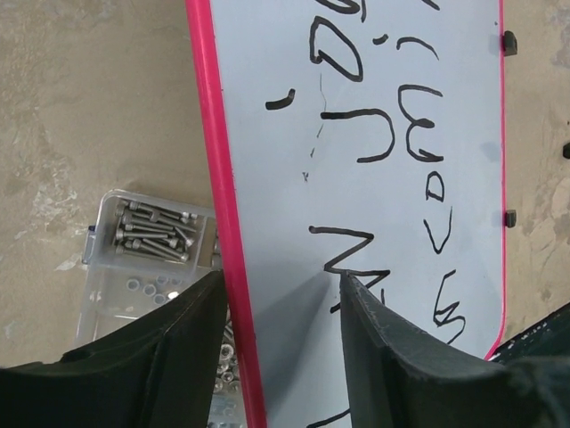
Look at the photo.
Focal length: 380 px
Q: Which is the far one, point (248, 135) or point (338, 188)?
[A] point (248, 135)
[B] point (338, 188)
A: B
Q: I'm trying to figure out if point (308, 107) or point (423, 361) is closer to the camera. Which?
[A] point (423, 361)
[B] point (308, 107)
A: A
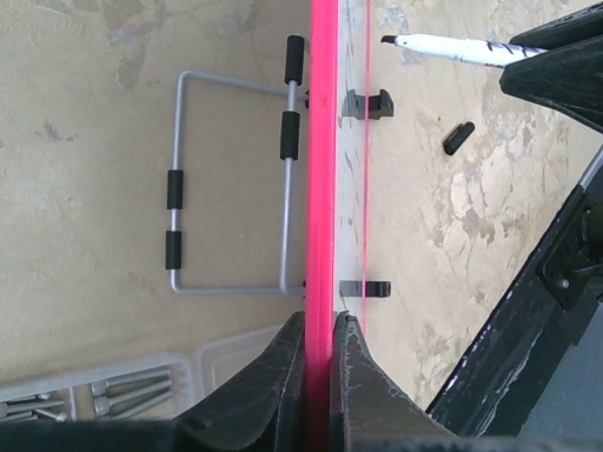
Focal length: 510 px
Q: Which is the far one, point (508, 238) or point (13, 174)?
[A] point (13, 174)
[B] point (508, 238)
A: B
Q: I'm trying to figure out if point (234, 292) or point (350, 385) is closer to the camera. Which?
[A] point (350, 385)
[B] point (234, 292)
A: A
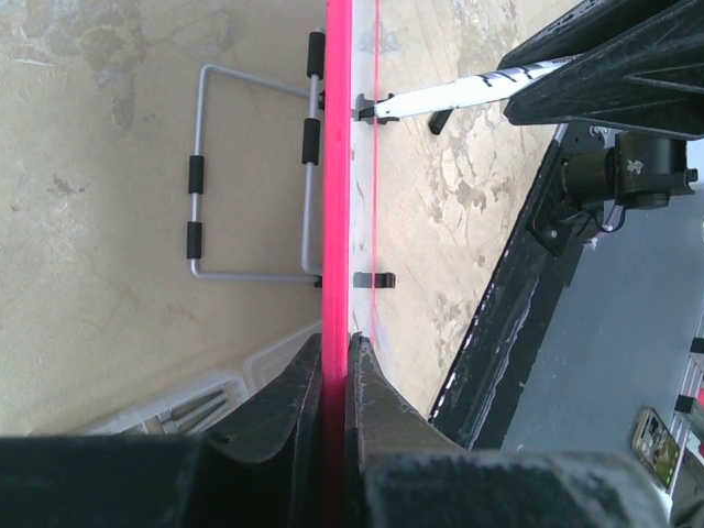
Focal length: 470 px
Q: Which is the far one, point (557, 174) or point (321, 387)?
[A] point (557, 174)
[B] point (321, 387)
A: A
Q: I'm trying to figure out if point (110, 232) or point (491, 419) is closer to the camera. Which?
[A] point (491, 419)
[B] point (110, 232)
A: B
